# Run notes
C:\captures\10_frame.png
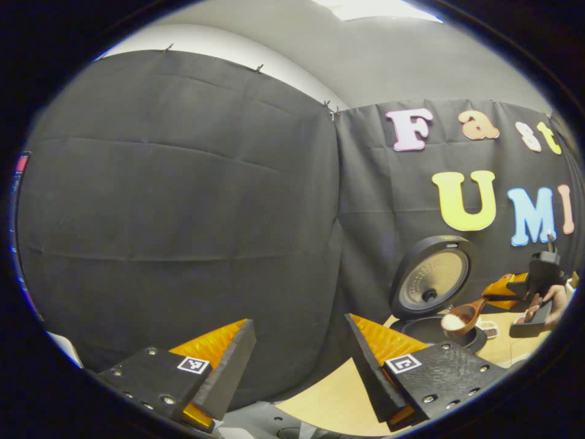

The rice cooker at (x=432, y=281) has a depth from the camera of 39.7 cm.
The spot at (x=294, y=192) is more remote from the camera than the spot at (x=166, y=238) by 39.6 cm.
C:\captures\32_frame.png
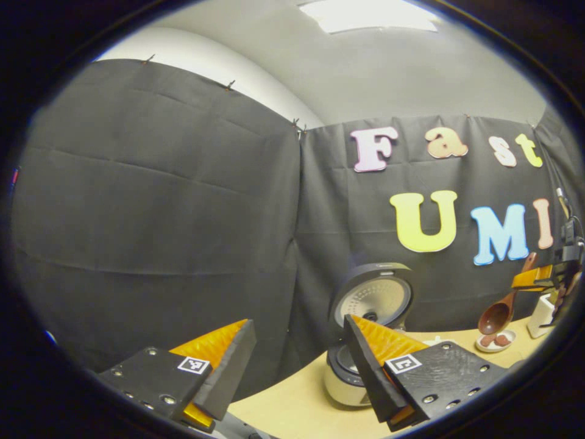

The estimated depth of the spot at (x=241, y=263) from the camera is 85.4 cm.
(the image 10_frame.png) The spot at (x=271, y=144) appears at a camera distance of 85.8 cm.
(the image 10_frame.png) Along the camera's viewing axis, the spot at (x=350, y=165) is 110.8 cm out.
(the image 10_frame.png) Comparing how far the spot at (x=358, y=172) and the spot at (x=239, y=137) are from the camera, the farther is the spot at (x=358, y=172).
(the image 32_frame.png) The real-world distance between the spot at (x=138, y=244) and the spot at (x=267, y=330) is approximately 77.8 cm.
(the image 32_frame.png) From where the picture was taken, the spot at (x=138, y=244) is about 52.7 cm away.
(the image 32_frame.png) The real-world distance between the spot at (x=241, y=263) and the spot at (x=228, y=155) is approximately 59.5 cm.
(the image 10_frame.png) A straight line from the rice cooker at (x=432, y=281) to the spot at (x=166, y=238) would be 80.1 cm long.
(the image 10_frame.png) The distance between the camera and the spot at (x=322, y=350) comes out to 91.0 cm.
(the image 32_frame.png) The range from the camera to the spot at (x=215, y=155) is 82.8 cm.
